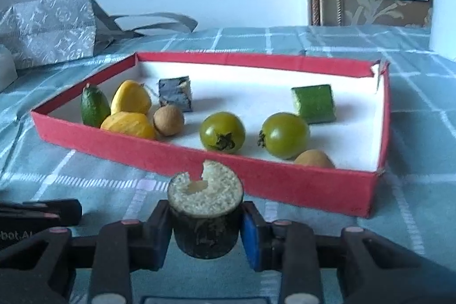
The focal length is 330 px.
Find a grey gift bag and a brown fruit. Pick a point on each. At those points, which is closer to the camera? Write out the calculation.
Grey gift bag: pixel (43, 32), depth ≈ 55.6 cm
Brown fruit: pixel (169, 120), depth ≈ 27.9 cm
Depths: 27.9 < 55.6
Closer: brown fruit
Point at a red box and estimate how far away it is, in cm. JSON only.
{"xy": [255, 84], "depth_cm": 36.8}
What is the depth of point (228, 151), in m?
0.243
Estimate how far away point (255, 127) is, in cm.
28.9
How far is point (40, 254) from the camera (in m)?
0.077
